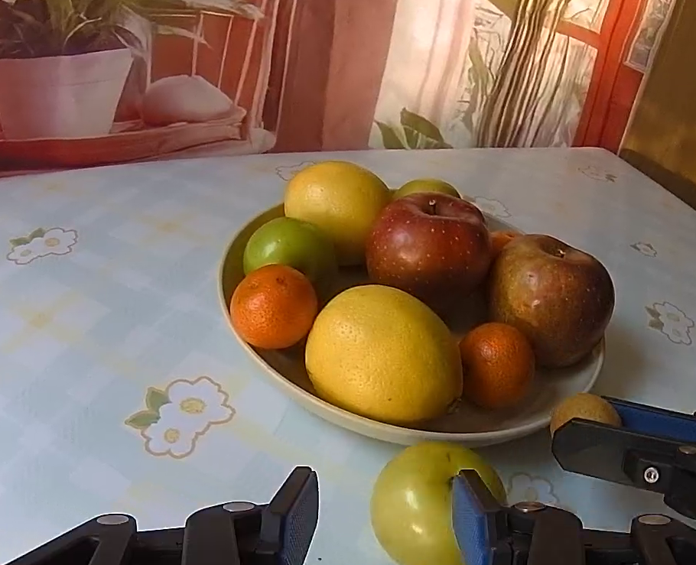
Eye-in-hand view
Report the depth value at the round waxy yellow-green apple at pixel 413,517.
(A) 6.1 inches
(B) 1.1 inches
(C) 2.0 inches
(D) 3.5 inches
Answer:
A
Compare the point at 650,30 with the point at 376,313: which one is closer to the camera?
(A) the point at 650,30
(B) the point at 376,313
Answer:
B
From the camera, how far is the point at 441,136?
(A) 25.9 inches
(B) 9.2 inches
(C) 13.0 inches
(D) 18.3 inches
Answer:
A
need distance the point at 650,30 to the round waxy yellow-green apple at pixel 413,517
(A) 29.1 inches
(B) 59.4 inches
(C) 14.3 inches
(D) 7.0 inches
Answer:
A
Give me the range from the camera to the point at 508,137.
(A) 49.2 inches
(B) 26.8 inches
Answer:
B
